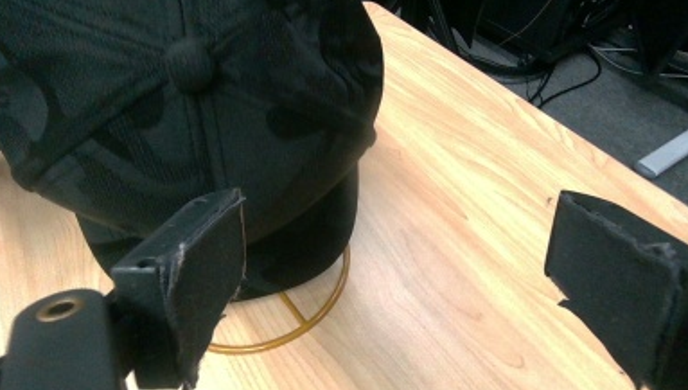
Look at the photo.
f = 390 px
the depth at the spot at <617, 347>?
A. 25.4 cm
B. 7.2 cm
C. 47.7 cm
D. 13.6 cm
B
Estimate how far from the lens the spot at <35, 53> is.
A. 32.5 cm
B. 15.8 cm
B
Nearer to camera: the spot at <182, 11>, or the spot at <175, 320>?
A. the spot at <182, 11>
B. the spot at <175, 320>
B
